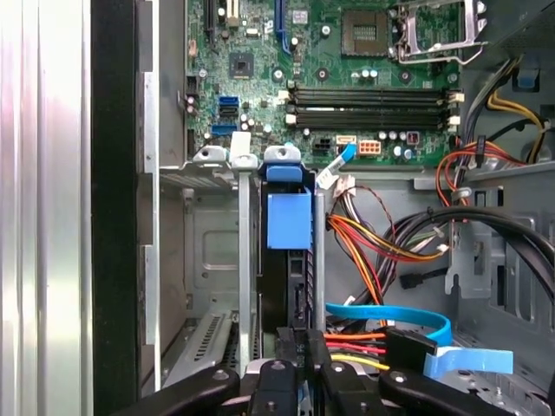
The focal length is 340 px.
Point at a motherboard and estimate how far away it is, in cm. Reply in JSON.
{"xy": [305, 74], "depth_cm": 30.1}
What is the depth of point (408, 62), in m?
0.301
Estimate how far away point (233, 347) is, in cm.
24.0
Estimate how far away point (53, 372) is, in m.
0.314
